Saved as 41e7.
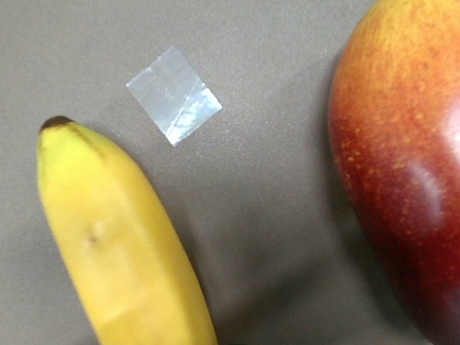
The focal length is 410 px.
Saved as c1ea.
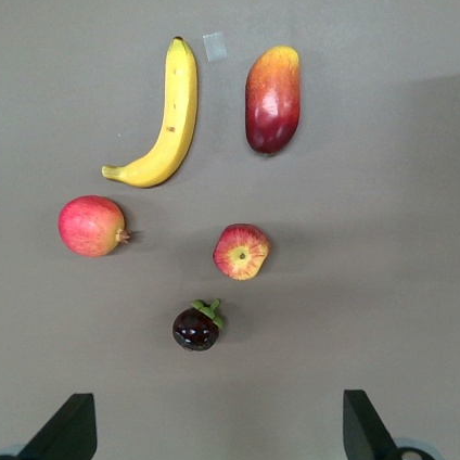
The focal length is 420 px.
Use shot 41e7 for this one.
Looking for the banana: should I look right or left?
left
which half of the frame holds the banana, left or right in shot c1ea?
left
